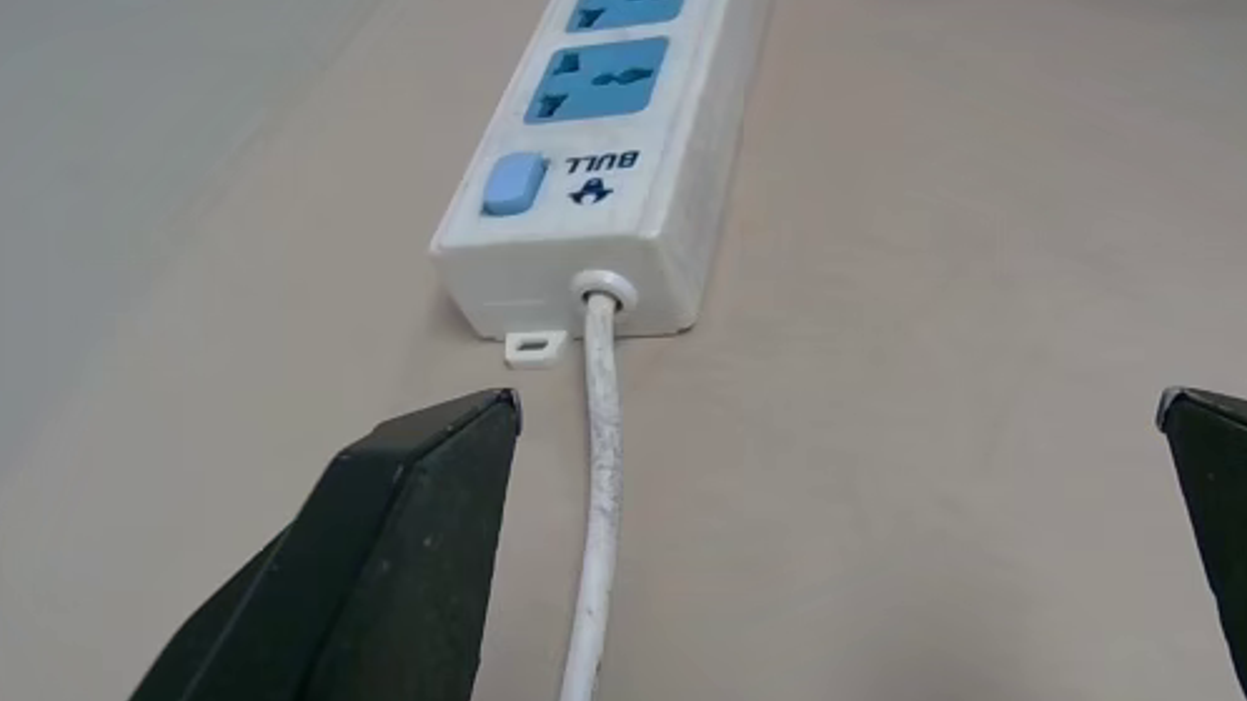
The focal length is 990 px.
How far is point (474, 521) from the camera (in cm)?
9.0
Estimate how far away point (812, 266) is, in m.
0.241
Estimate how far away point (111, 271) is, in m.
0.311
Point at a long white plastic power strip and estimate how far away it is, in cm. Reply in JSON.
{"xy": [614, 101], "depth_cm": 24.3}
